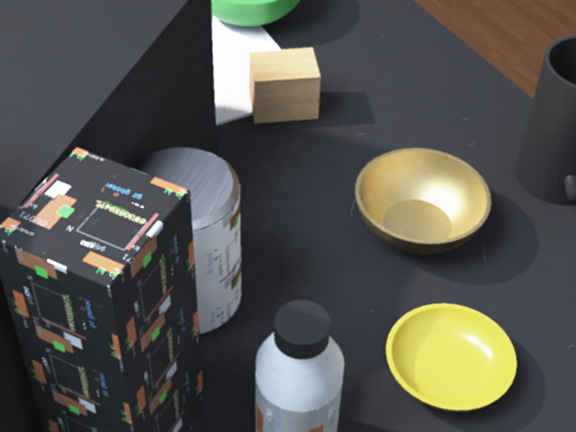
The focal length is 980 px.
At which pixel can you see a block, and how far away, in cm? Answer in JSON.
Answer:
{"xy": [283, 85], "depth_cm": 78.4}

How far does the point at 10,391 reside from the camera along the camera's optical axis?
55.4 cm

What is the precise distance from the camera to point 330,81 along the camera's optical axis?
854mm

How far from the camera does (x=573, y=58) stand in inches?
28.90

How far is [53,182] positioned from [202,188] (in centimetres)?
13.6

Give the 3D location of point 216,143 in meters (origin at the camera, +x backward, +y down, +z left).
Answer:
(-0.769, -0.057, 0.056)

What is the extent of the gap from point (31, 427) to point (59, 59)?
0.22m

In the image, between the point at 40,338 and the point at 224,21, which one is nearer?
the point at 40,338

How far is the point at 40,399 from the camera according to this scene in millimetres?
549

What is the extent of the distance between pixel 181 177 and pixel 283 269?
0.13 m

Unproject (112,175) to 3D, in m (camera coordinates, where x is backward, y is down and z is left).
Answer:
(-0.485, -0.020, 0.086)

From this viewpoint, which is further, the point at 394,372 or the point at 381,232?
the point at 381,232

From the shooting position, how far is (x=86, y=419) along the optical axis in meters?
0.54

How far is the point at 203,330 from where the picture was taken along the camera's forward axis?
0.65 m

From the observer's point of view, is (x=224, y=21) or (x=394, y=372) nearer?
(x=394, y=372)

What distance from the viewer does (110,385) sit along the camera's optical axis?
1.635 ft

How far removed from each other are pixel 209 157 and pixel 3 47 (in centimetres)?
14.2

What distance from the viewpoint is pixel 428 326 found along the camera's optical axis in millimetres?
659
